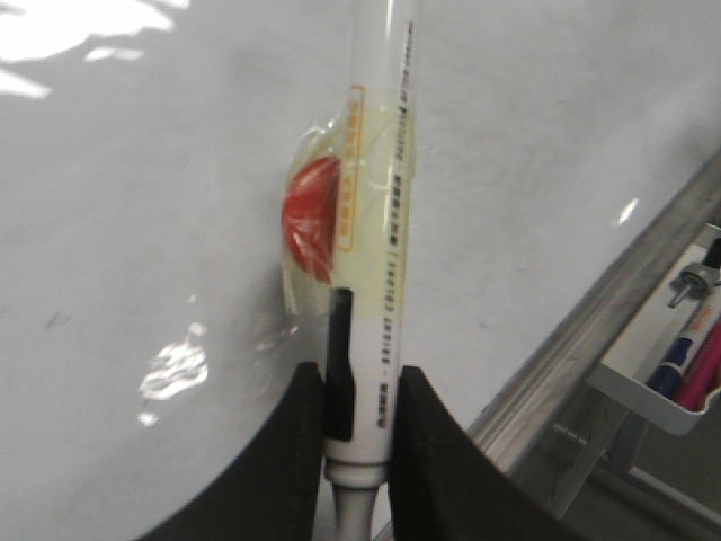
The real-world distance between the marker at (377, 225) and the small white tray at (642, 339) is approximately 38 cm.
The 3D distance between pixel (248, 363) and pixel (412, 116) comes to 8 cm.
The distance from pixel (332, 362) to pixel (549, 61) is 19 cm.
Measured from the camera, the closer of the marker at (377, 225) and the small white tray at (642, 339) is the marker.
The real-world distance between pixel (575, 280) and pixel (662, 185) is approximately 9 cm.
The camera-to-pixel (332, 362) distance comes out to 11 cm.
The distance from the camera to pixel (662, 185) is 27 cm.
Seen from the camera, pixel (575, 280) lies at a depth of 22 cm.
